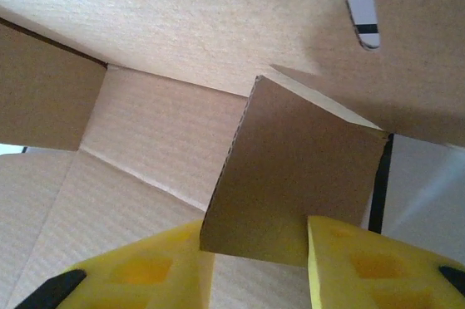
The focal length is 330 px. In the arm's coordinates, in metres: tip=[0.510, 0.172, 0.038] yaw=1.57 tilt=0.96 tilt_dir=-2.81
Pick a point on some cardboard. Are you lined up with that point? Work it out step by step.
Cardboard: at (298, 163)
Going straight down, the gripper lands at: (258, 235)
Error right in the picture ≈ 0.015 m
Error up in the picture ≈ 0.018 m
Picture right, in the arm's axes = (cos(yaw), sin(yaw)) = (cos(1.57), sin(1.57)) = (0.001, 1.000)
Picture up, in the arm's axes = (-sin(yaw), cos(yaw)) = (-1.000, 0.001)
Move = error right · picture right + error up · picture up = 0.015 · (0.001, 1.000) + 0.018 · (-1.000, 0.001) = (-0.018, 0.015) m
New position = tip + move = (0.510, 0.172) + (-0.018, 0.015) = (0.492, 0.187) m
Length of the move = √((-0.018)² + 0.015²) = 0.023 m
Lined up (within 0.02 m)? 0.023 ≥ 0.02, so no
